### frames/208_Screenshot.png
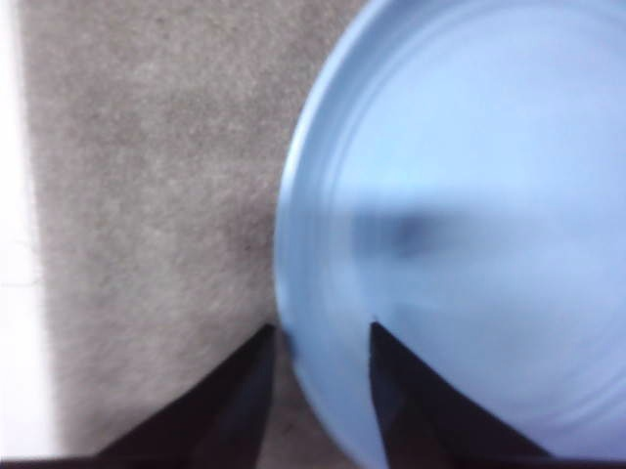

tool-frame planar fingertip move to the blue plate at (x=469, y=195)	5cm right / 3cm up.
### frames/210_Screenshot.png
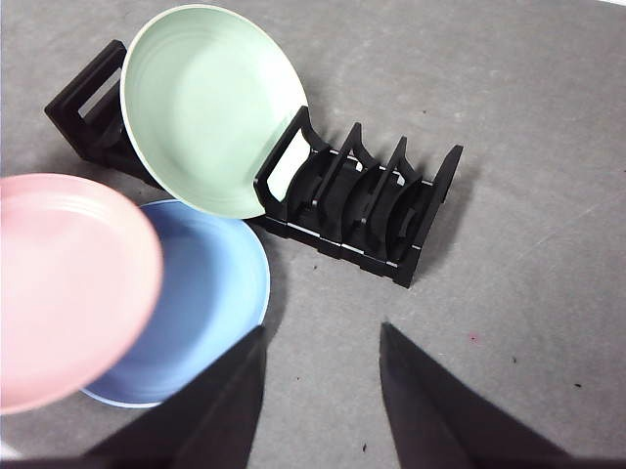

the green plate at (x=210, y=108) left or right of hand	Left.
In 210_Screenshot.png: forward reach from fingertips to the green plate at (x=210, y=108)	35cm.
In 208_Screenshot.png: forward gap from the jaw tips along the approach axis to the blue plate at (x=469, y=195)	4cm.
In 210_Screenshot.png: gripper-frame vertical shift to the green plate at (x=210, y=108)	3cm up.
